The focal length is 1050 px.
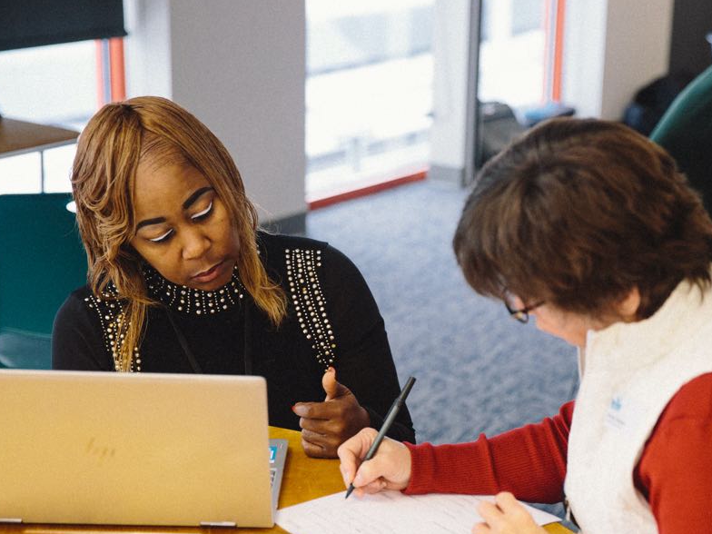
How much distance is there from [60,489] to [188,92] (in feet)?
9.77

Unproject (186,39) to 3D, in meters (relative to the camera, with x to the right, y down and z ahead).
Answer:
(-0.66, -0.88, 4.09)

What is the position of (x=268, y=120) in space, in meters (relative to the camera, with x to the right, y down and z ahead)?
(-0.37, -0.63, 4.50)

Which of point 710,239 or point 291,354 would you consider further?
point 291,354

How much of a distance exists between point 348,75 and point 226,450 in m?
4.58

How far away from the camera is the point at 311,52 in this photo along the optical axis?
5.35 m

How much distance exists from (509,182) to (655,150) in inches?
6.2

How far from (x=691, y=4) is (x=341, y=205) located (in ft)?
9.99

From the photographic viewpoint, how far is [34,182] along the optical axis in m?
4.25

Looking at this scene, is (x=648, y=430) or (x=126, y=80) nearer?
(x=648, y=430)

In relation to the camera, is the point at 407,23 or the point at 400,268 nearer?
the point at 400,268

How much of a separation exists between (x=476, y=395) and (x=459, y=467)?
6.32 ft

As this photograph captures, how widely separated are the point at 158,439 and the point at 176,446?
0.9 inches

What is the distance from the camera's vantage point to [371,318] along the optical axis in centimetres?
181

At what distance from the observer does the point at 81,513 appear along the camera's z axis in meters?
1.35

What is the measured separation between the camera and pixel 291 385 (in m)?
1.79

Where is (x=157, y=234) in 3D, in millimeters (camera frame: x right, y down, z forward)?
(-309, -50, 1646)

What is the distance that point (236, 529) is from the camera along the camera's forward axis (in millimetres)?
1355

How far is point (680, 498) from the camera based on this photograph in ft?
3.38

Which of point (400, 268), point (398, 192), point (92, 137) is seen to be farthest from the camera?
point (398, 192)

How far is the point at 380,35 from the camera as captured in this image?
18.7 feet

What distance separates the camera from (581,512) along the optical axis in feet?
4.02

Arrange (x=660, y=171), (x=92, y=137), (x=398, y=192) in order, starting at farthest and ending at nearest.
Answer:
(x=398, y=192) → (x=92, y=137) → (x=660, y=171)
